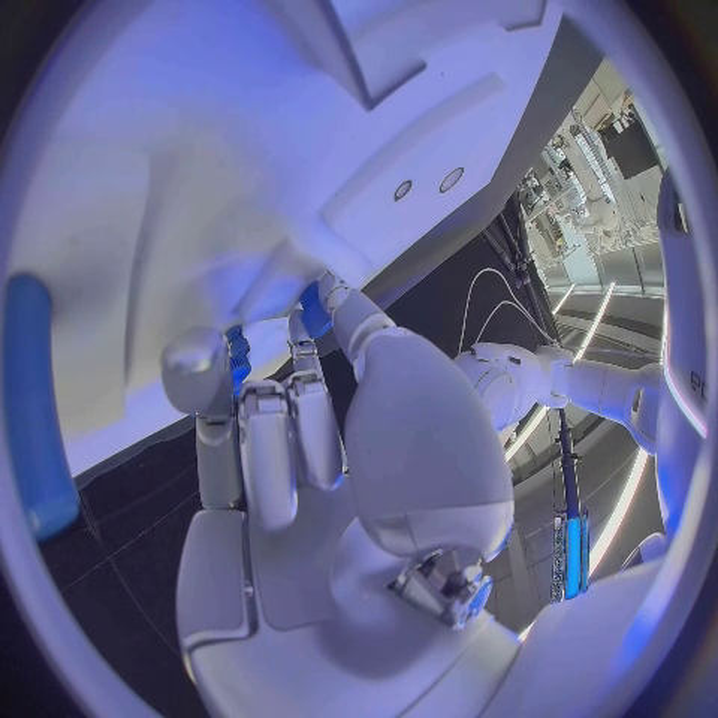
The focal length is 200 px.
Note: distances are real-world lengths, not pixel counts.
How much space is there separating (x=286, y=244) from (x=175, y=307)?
0.197 ft

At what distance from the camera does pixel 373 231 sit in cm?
12.7

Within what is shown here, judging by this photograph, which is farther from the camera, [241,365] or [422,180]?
[241,365]

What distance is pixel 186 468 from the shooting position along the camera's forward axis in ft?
1.726

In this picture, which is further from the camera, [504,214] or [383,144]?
[504,214]

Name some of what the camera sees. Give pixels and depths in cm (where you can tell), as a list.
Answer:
- board (226,196): 5.2 cm
- long blue bar (36,406)

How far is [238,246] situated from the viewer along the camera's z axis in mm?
74

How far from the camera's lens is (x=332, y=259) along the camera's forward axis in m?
0.132

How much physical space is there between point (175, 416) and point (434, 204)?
301 millimetres

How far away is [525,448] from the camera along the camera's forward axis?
2.334m

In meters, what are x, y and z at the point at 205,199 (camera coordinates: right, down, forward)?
(-0.048, -0.042, 0.048)

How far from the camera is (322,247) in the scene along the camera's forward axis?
114 mm

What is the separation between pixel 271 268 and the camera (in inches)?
3.92

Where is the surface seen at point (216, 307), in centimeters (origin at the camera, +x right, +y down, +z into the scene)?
(-7.4, -2.2, 9.5)

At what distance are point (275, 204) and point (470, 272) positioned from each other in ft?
2.448

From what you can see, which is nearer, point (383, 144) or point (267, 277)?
point (383, 144)

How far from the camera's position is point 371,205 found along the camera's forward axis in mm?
99
